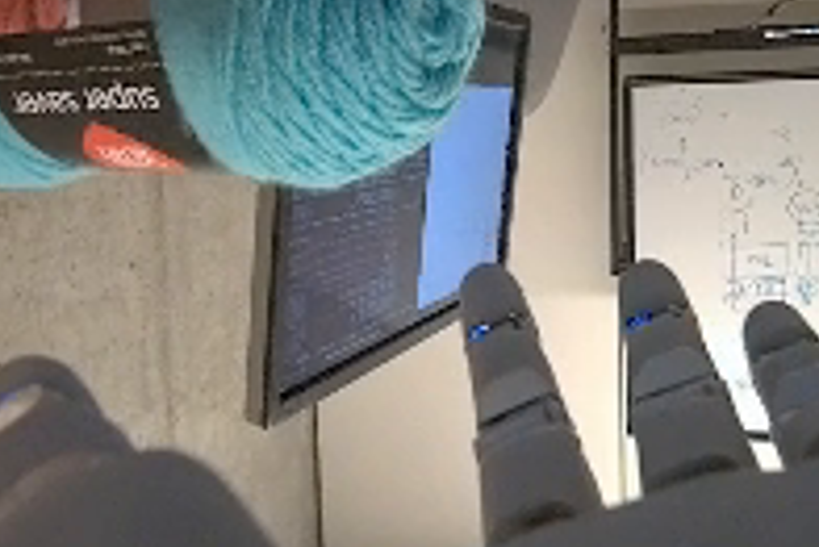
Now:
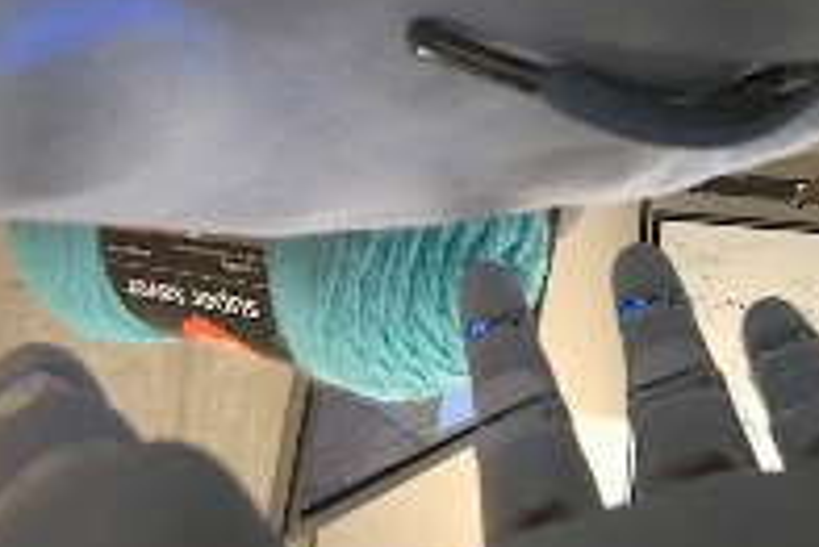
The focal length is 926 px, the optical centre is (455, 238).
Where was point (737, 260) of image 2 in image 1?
[709, 117]
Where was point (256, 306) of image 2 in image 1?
[156, 93]
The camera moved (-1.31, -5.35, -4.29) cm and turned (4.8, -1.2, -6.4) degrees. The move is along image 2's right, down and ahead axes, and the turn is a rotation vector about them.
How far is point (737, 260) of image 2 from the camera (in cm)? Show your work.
Match in image 1: (709, 117)
Lens distortion: small, but non-square pixels can throw off triangulation
Depth by eye ≈ 213.5 cm
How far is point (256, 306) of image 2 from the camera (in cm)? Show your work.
Match in image 1: (156, 93)
Lens distortion: small, but non-square pixels can throw off triangulation
Depth by eye ≈ 36.1 cm
